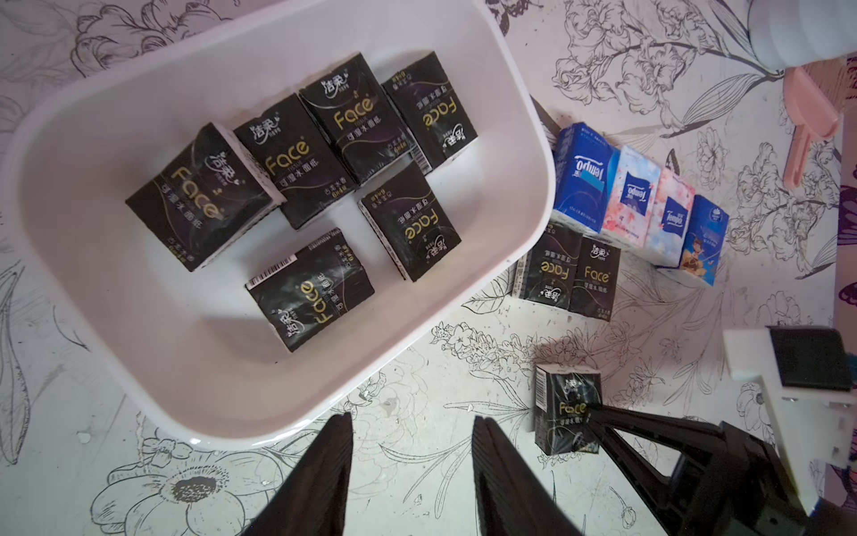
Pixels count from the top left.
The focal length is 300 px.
<question>Pulling the white storage box at (176, 328) toward the side edge of the photo it's farthest from: right or left?</question>
<answer>right</answer>
<question>Should someone behind the camera, looking the same way, grab the blue packet at (584, 151) with their right or left hand if they want to reach across their body?</question>
<answer>left</answer>
